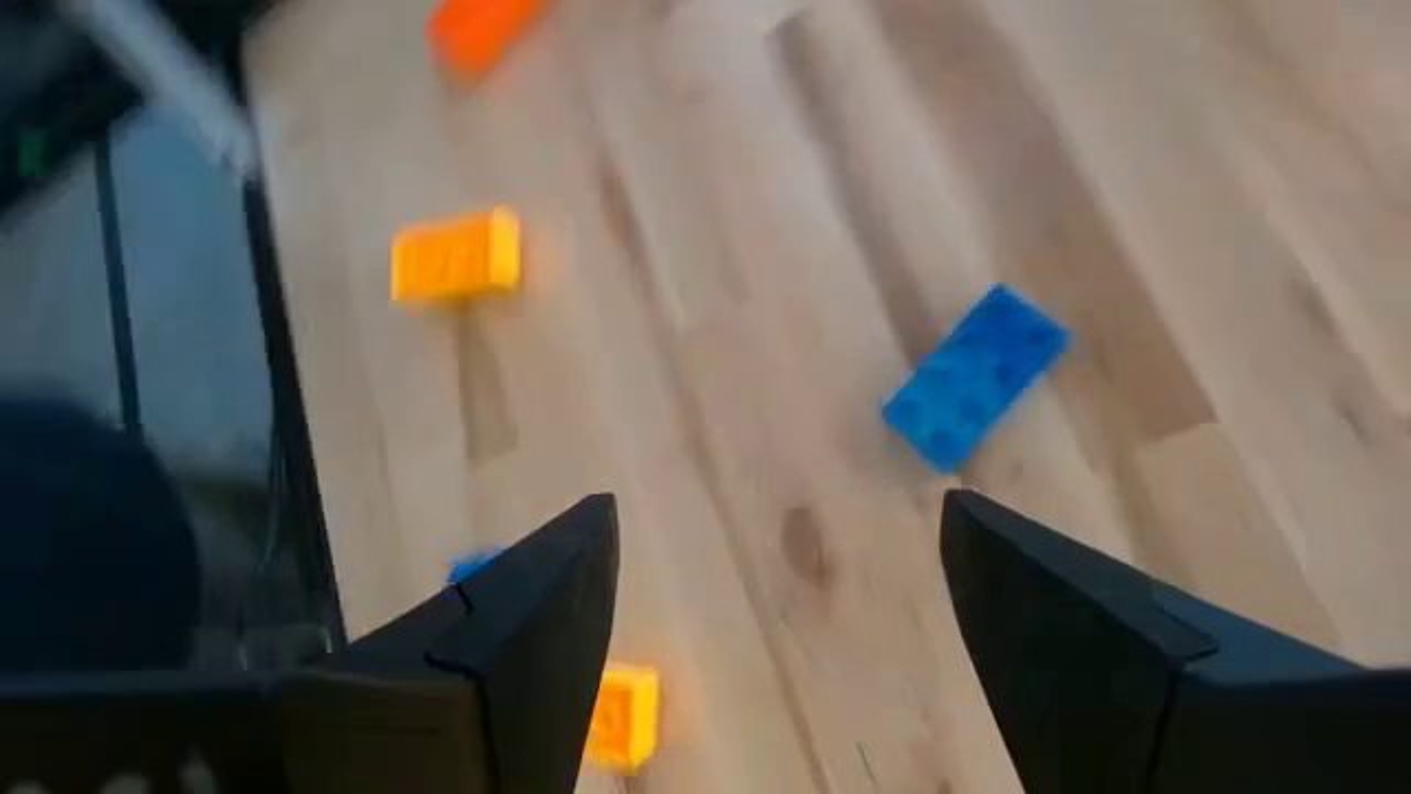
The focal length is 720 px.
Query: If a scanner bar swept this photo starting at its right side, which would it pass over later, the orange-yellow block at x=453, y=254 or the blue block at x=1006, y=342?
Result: the orange-yellow block
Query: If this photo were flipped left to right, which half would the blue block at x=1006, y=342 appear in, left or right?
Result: left
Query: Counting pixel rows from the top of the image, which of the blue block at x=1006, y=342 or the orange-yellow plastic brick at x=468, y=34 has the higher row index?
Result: the blue block
